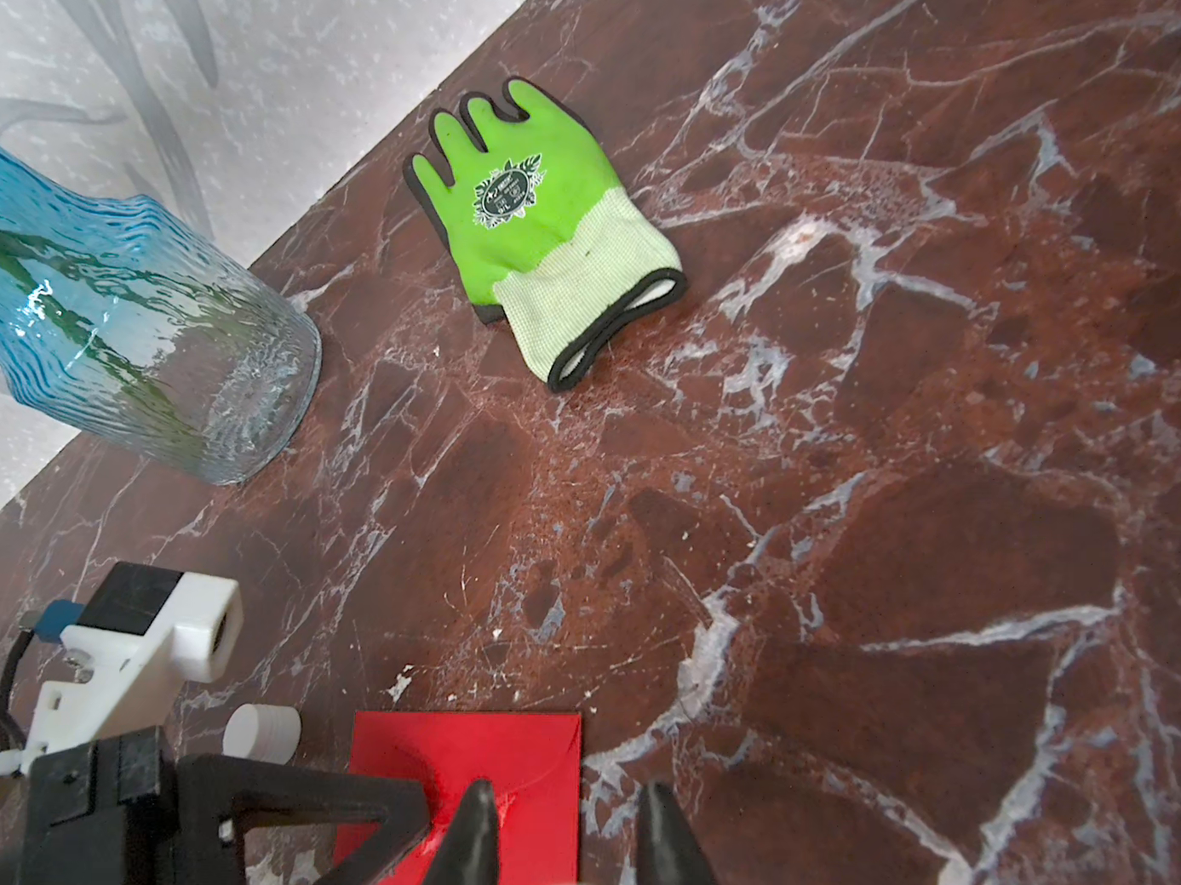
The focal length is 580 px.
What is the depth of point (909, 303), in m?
0.200
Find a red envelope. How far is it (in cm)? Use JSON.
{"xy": [443, 751], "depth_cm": 22.4}
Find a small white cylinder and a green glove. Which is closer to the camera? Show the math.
Small white cylinder: at (261, 733), depth ≈ 25.0 cm
Green glove: at (568, 265), depth ≈ 27.9 cm
Compare the depths: 25.0 < 27.9
Closer to the camera: small white cylinder
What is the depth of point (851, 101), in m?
0.244
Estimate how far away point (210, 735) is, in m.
0.296
